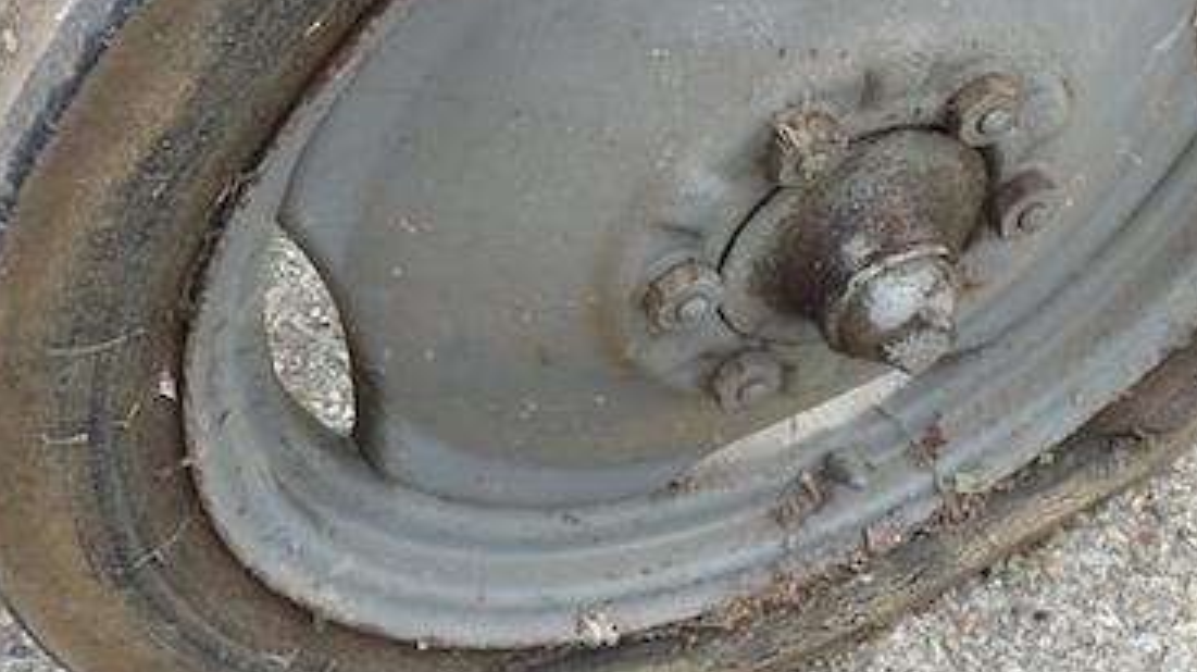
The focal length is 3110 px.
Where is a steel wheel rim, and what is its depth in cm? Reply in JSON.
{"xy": [1015, 337], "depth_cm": 121.1}
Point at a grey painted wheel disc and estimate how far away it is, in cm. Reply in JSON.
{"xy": [712, 112], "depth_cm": 101.3}
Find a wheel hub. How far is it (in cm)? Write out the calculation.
Position in the image: (865, 252)
Opposite edges: (748, 327), (983, 174)
Size in pixels = sqrt((983 - 748)^2 + (327 - 174)^2) = 280 px
Real size ≈ 9.5 cm
Distance from the camera = focal length * real size / size in pixels = 3110 * 9.5 / 280 = 105.5 cm
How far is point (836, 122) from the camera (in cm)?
103.4
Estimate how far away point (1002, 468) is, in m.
1.208
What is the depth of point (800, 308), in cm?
107.8
